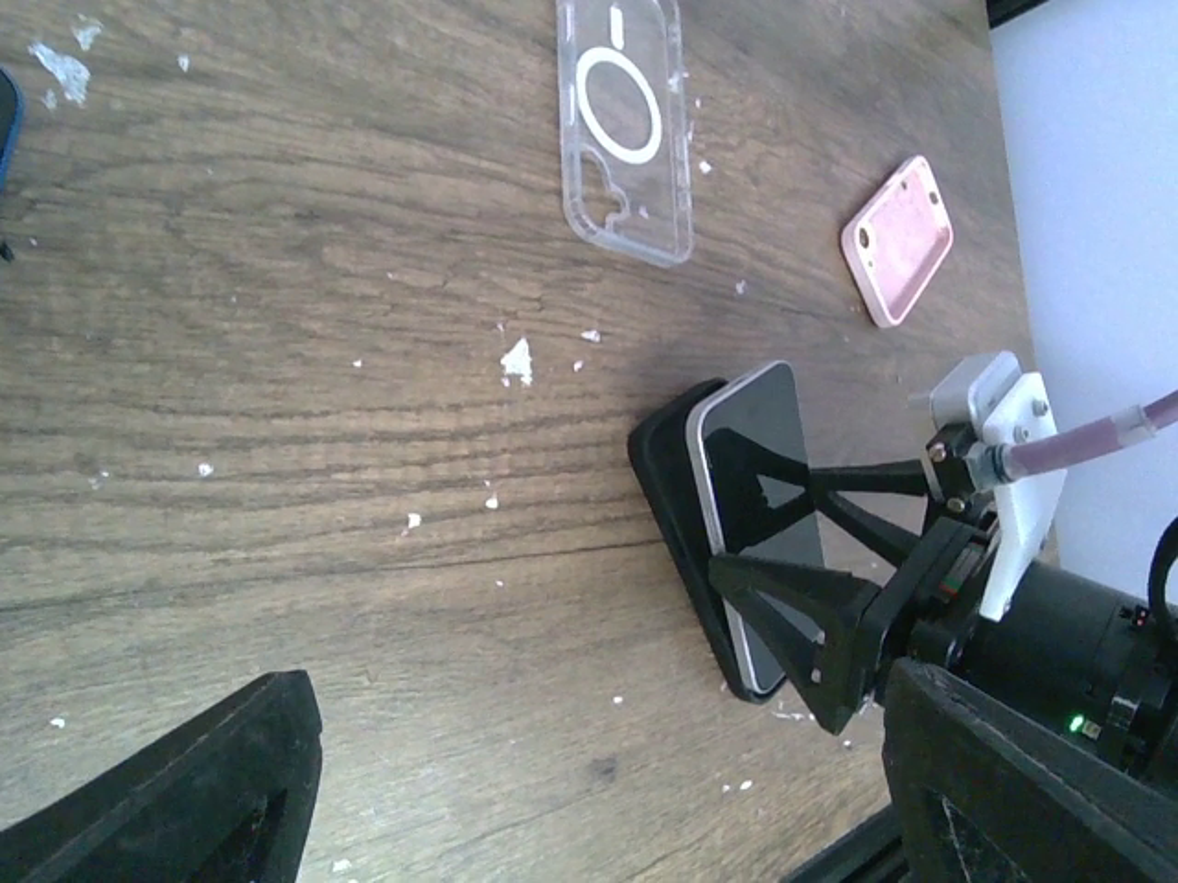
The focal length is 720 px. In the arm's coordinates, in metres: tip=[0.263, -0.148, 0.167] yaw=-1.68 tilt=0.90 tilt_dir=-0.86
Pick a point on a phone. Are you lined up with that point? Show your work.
Phone: pixel (750, 414)
Spot straight below the gripper: (253, 638)
Error right in the image ≈ 0.195 m
Error up in the image ≈ 0.088 m
Image right, in the arm's axes = (cos(yaw), sin(yaw)) = (cos(-1.68), sin(-1.68)) = (-0.109, -0.994)
Image up, in the arm's axes = (-sin(yaw), cos(yaw)) = (0.994, -0.109)
Move = error right * image right + error up * image up = 0.195 * (-0.109, -0.994) + 0.088 * (0.994, -0.109) = (0.066, -0.203) m
Goal = tip + move = (0.263, -0.148) + (0.066, -0.203) = (0.329, -0.351) m
Length of the move = sqrt(0.066^2 + (-0.203)^2) = 0.213 m
Lined up (within 0.02 m)? 0.213 >= 0.02, so no
